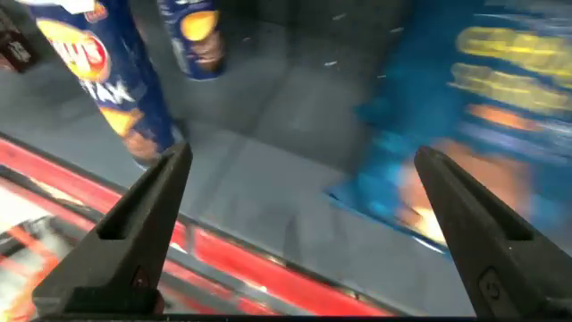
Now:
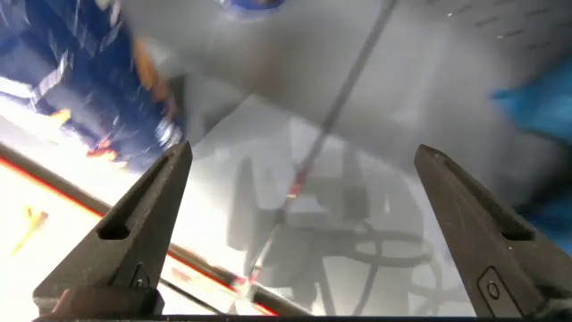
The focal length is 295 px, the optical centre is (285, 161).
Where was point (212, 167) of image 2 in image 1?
hidden
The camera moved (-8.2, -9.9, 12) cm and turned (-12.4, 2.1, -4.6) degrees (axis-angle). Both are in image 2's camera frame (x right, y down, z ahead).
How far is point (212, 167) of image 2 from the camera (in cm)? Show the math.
Match in image 1: hidden, so can't triangulate
Depth by eye: about 22.1 cm
